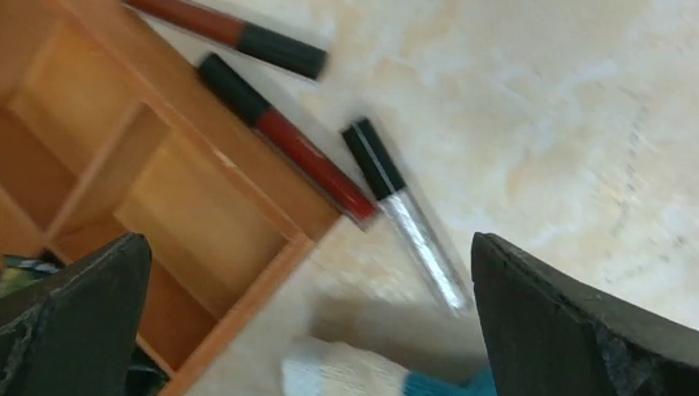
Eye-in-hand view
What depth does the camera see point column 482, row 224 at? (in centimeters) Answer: 24 cm
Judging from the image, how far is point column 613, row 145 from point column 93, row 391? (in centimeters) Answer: 19 cm
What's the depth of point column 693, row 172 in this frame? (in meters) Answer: 0.21 m
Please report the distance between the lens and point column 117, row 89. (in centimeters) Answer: 26 cm
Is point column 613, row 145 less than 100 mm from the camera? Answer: No
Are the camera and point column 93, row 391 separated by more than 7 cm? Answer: Yes
